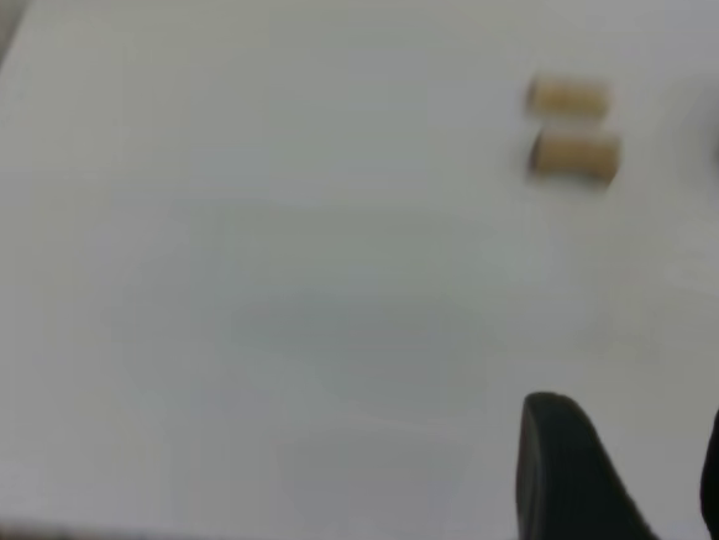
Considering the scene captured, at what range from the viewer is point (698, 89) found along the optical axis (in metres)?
0.658

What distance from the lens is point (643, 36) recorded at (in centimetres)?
68.7

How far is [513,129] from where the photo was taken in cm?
63.4

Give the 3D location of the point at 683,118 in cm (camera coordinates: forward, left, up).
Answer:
(64.2, -27.2, 12.8)

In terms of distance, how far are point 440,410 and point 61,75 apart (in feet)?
1.434

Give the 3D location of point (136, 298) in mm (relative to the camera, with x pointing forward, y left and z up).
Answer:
(543, 160, -20)

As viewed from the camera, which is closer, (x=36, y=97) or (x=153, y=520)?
(x=153, y=520)

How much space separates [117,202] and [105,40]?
186 mm

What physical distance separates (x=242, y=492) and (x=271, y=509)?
0.069 ft

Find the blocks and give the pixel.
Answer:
(576, 156)

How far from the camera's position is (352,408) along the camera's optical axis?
19.68 inches

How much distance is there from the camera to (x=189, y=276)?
553 mm

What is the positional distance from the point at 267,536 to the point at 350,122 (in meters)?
0.339

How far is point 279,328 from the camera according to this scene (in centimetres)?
53.1

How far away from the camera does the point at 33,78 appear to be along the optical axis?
2.155ft

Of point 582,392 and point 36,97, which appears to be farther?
point 36,97

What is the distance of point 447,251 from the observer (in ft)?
1.864
